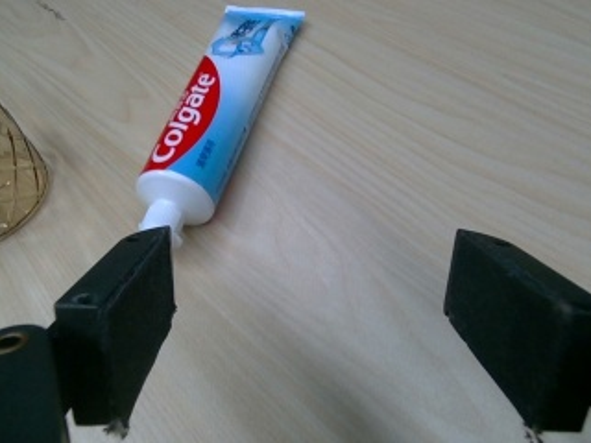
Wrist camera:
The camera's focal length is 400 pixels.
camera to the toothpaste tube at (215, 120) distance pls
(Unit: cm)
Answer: 19.5 centimetres
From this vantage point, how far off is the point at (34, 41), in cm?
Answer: 29.7 centimetres
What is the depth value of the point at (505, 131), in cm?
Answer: 23.0 centimetres
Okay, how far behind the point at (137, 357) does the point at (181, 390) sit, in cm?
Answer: 8.2 centimetres
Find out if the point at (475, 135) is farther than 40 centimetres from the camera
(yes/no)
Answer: no
